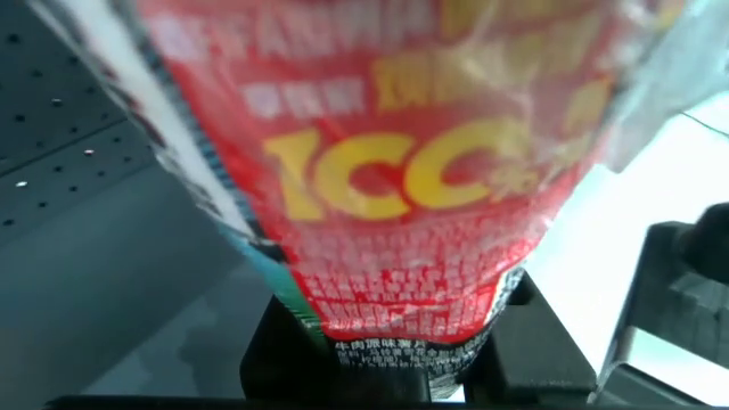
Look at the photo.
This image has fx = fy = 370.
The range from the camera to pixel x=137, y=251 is 32.2 centimeters.
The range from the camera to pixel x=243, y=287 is 31.0 centimeters.
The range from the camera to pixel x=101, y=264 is 31.1 centimeters.
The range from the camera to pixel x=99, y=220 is 33.7 centimeters.
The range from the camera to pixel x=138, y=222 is 33.9 centimeters.
